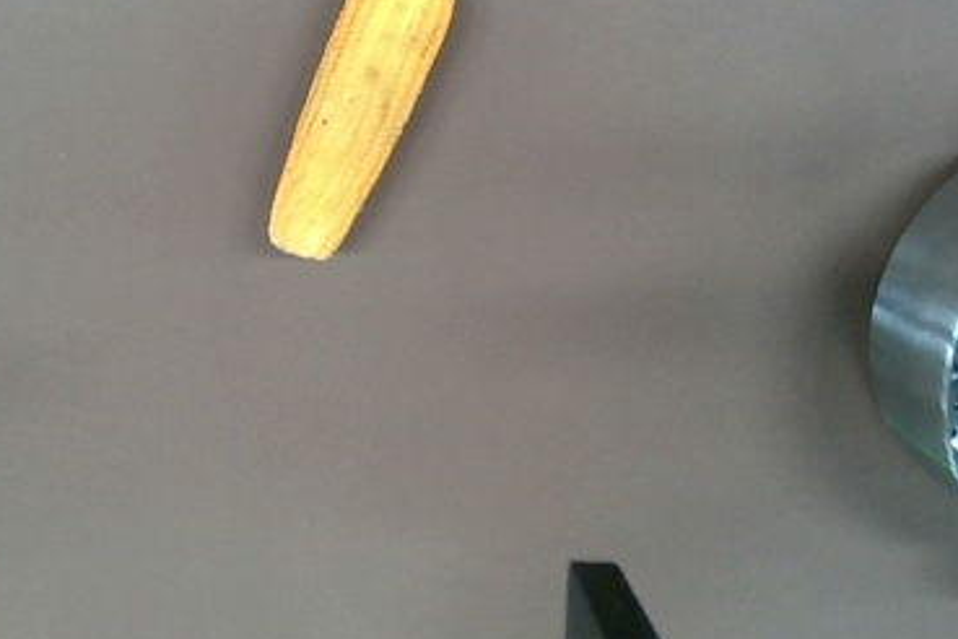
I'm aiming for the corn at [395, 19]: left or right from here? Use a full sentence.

The side of the gripper that the corn at [395, 19] is on is the right.

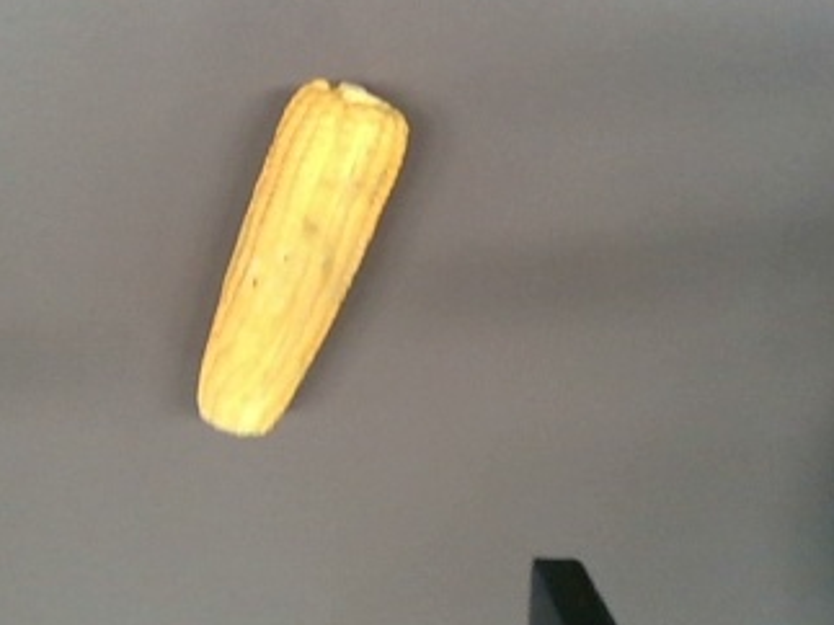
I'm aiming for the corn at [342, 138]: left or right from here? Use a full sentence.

The side of the gripper that the corn at [342, 138] is on is the right.

